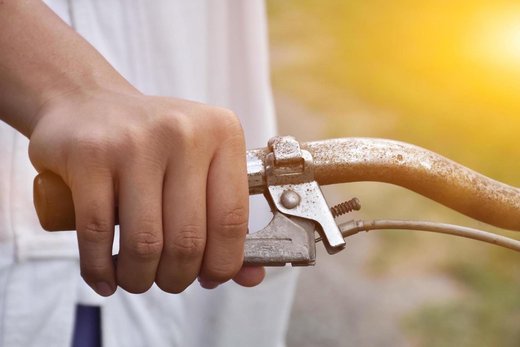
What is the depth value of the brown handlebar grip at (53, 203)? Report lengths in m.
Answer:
0.338 metres.
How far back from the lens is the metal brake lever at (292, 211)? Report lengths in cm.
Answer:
36.0 centimetres.
